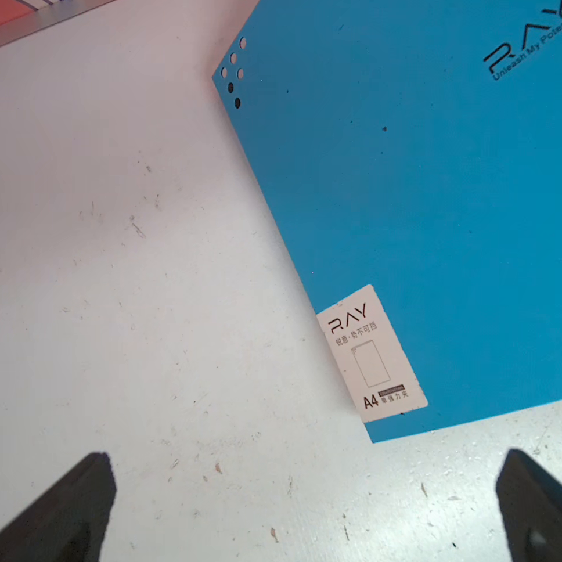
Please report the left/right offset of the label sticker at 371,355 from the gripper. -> Maybe 55 millimetres to the right.
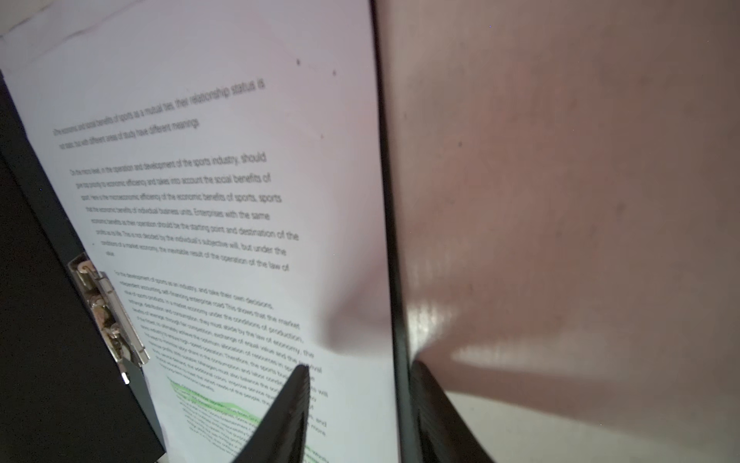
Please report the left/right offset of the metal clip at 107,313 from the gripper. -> Maybe 181 millimetres to the left.
